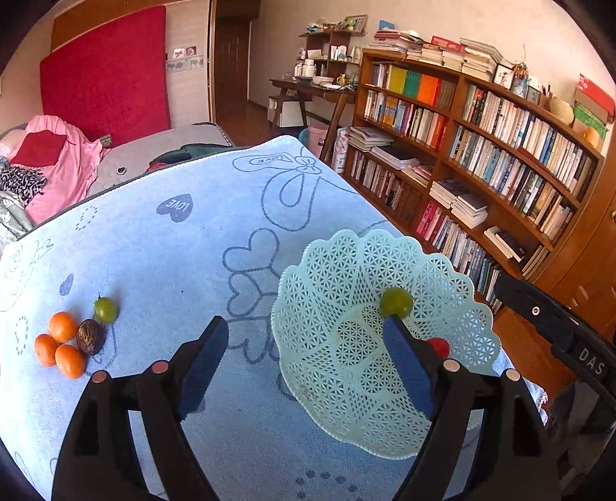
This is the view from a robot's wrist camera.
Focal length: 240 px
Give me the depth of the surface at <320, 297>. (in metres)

The camera sees the surface at <320, 297> at a depth of 0.219 metres.

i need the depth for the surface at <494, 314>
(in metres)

The surface at <494, 314> lies at roughly 1.062 metres from the camera.

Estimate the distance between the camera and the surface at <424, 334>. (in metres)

The camera sees the surface at <424, 334> at a depth of 0.223 metres.

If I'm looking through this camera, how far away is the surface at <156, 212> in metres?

From where the picture was taken, the surface at <156, 212> is about 0.318 metres away.

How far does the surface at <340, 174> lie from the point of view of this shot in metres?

The camera is separated from the surface at <340, 174> by 2.005 metres.

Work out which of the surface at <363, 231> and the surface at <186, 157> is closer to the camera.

Measured from the camera, the closer of the surface at <363, 231> and the surface at <186, 157> is the surface at <363, 231>.

